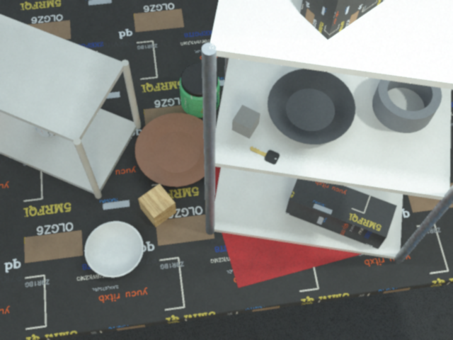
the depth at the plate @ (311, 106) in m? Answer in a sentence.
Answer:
That's 1.16 metres.
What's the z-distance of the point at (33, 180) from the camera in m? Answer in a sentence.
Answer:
That's 1.45 metres.
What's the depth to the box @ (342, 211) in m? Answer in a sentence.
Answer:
It's about 1.34 metres away.
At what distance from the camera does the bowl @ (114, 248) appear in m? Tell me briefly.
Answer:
Roughly 1.39 metres.
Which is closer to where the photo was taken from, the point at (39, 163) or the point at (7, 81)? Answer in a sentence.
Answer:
The nearer one is the point at (7, 81).
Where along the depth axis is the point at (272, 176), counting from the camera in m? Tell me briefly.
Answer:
Estimated at 1.46 metres.
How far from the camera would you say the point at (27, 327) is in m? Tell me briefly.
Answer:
Maybe 1.32 metres.
